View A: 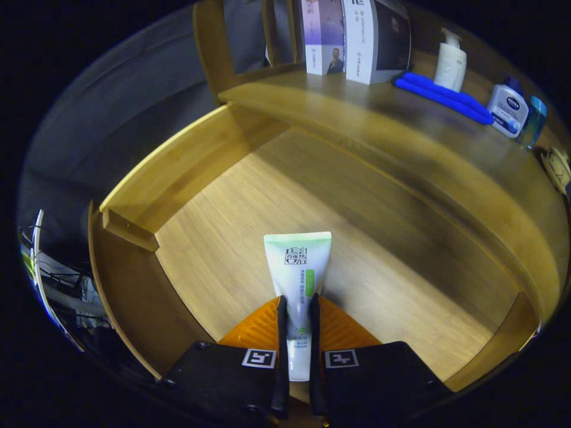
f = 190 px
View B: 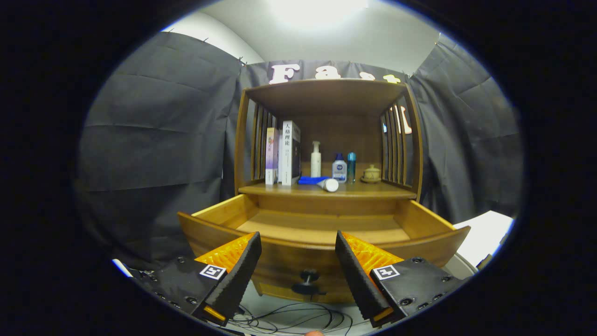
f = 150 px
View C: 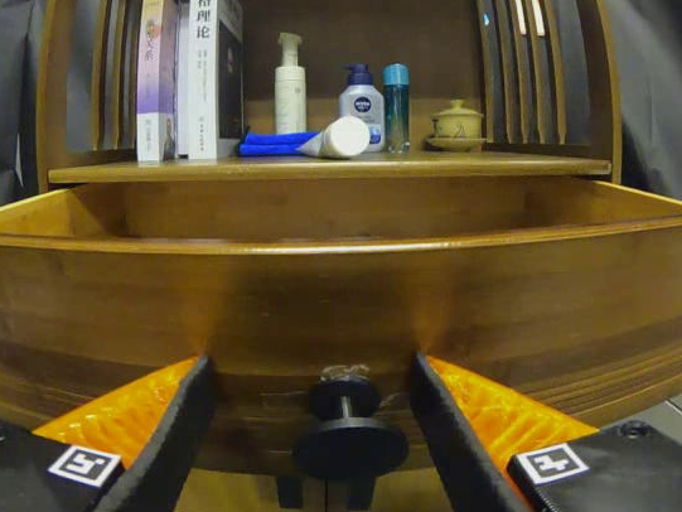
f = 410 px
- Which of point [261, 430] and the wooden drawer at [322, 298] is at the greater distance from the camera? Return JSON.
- {"result": "point [261, 430]"}
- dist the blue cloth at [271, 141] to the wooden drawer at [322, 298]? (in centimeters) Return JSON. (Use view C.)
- {"result_cm": 38}
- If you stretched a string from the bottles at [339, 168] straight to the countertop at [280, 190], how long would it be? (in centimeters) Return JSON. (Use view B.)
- {"result_cm": 28}
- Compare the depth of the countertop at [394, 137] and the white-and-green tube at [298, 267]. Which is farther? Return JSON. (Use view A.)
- {"result": "white-and-green tube"}
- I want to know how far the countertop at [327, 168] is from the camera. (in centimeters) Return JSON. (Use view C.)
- {"result_cm": 32}
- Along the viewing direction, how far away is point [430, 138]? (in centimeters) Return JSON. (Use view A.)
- {"result_cm": 10}
